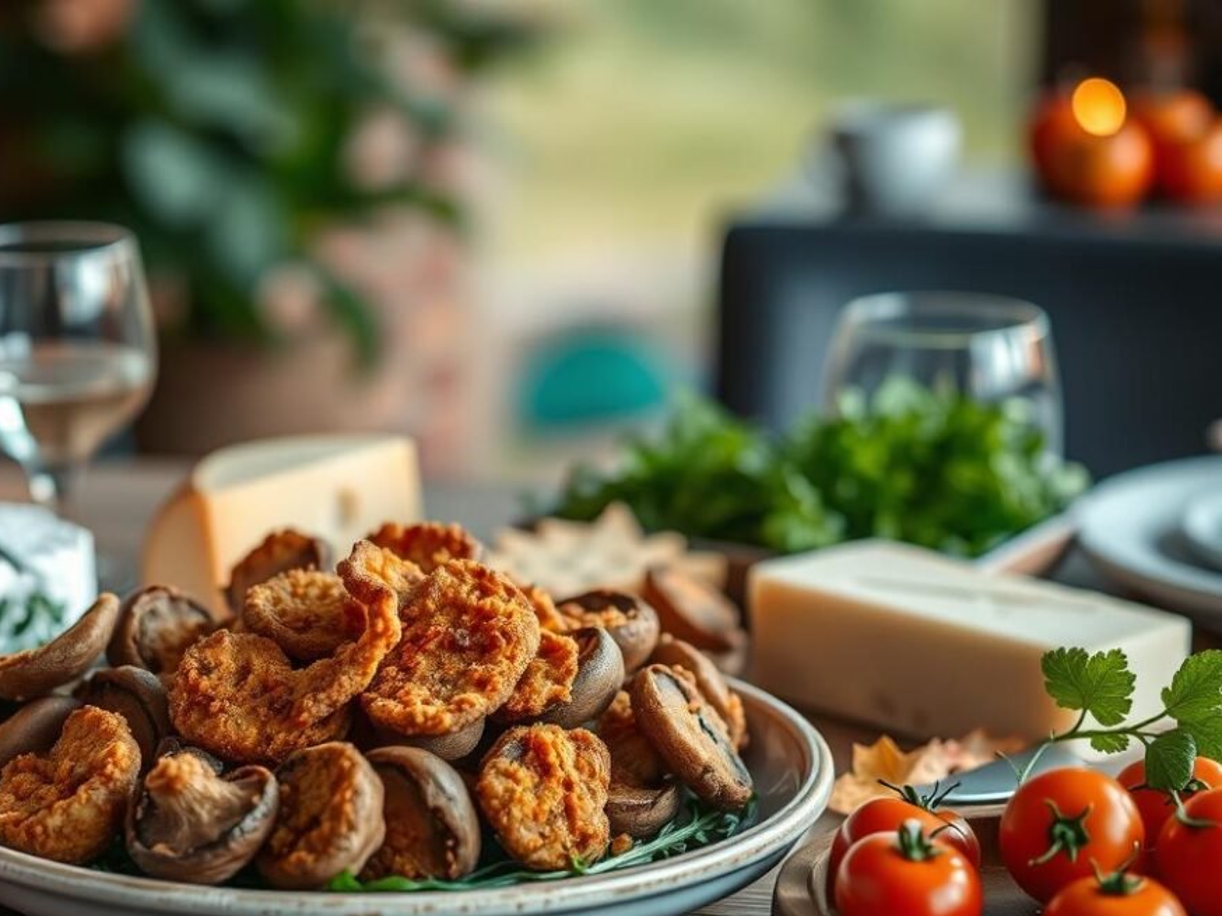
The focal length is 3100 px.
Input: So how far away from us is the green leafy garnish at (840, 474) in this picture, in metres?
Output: 1.325 metres
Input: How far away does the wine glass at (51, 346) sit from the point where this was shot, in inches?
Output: 50.5 inches
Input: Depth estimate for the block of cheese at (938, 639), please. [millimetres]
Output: 1111 millimetres
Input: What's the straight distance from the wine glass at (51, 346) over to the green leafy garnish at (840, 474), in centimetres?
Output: 34.2 centimetres
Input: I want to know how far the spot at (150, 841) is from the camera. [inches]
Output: 35.8 inches
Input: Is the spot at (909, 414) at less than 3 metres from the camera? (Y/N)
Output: Y
